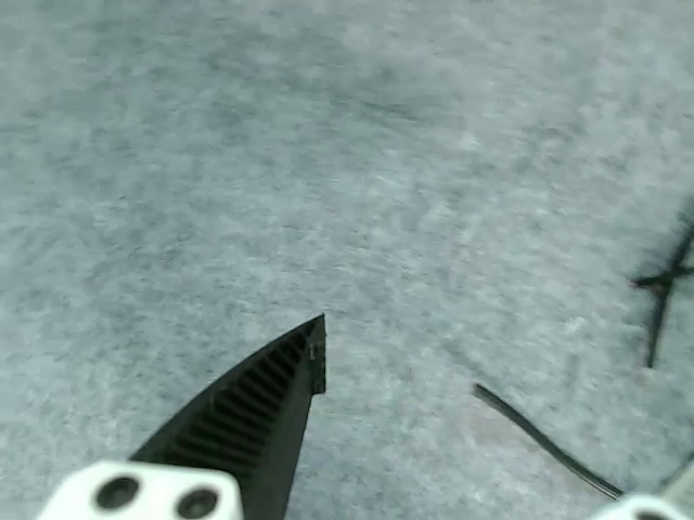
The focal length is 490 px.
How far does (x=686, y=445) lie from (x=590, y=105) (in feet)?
0.50

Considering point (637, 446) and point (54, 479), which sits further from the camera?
point (54, 479)

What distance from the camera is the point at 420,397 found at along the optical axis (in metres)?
0.22

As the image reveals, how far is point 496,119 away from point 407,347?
0.11m

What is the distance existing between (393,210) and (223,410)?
13.8cm

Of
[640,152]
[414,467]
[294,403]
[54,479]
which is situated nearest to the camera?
[294,403]

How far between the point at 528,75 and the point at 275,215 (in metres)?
0.12

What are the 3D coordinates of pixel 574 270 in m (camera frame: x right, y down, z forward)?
(0.097, 0.004, 0.209)

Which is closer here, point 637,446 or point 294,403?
point 294,403

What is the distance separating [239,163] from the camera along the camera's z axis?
0.22 metres

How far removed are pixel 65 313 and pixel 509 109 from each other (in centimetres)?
22.5

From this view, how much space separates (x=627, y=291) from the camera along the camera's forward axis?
0.681ft

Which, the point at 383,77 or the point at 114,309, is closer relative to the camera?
the point at 383,77

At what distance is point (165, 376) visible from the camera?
0.23m

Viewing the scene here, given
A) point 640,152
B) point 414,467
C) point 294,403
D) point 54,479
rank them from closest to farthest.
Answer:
point 294,403 < point 640,152 < point 414,467 < point 54,479

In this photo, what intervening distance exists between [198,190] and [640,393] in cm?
21.4

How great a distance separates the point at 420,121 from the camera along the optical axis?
0.21 metres

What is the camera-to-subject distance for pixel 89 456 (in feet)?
0.79

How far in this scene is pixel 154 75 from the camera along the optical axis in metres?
0.22

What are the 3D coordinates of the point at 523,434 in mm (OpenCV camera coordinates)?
(78, 77, 218)

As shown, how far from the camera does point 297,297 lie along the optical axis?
0.22m

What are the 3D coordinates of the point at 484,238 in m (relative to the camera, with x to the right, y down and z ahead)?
(0.060, -0.010, 0.212)

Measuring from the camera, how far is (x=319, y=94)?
0.707 ft
